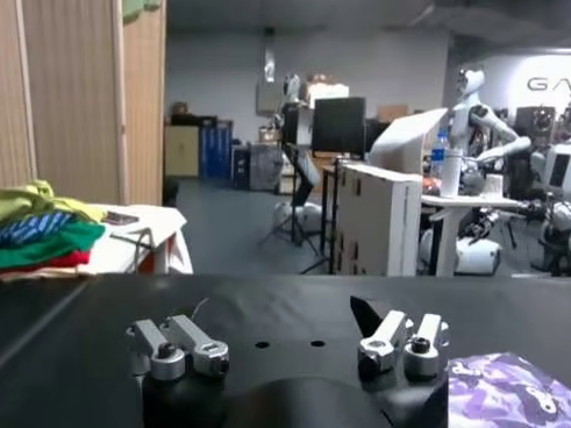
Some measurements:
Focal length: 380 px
**Question:** Give me the depth of the surface at column 442, row 287. Answer in meters. Roughly is fine. Use a full sentence.
**Answer:** The camera depth at the surface at column 442, row 287 is 0.7 metres.

**Question:** depth check: the surface at column 262, row 61 vs the surface at column 451, row 136, which is farther
Use a full sentence.
**Answer:** Of the two, the surface at column 262, row 61 and the surface at column 451, row 136, the farther is the surface at column 262, row 61.

**Question:** For this image, determine the depth of the surface at column 479, row 173. Answer in meters. Roughly is fine. Use a full sentence.
**Answer:** The camera sees the surface at column 479, row 173 at a depth of 2.8 metres.

**Question:** How far away from the viewer does the surface at column 2, row 51 sit in meters? Roughly is fine. Use a full sentence.
**Answer:** The camera sees the surface at column 2, row 51 at a depth of 1.8 metres.

